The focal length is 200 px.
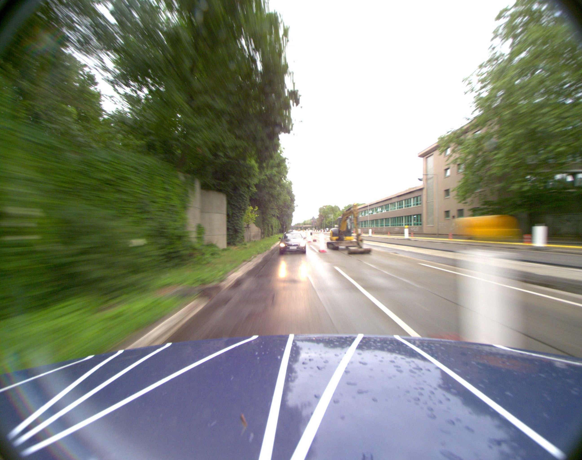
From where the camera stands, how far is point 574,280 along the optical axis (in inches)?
232

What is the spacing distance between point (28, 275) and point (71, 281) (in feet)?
3.10

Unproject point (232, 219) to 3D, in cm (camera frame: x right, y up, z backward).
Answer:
(-503, 107, -1716)

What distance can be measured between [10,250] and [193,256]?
515 cm

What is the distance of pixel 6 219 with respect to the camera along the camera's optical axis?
3.20 metres

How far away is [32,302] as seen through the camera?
3.60m

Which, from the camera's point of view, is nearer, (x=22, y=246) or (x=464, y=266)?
(x=22, y=246)

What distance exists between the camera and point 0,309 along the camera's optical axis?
3195mm

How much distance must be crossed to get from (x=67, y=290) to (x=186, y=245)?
405cm

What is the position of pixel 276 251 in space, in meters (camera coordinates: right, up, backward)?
(-1.26, -1.50, -16.28)

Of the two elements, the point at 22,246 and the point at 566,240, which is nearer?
the point at 22,246

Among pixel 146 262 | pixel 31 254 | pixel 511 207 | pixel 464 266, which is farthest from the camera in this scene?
pixel 511 207

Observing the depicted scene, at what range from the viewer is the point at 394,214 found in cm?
5399

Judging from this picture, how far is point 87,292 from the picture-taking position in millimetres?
4386

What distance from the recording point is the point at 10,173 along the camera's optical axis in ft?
11.5

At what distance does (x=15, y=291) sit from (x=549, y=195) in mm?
37089

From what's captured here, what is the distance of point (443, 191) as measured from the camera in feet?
119

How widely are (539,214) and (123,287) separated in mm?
38931

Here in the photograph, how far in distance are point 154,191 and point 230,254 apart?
5.66 metres

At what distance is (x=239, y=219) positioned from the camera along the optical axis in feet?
58.5

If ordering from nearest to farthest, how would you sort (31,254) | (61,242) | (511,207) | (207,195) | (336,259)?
1. (31,254)
2. (61,242)
3. (336,259)
4. (207,195)
5. (511,207)

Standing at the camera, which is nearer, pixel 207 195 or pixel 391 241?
pixel 207 195

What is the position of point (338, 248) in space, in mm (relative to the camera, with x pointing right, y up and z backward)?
(3331, -1146, -14745)
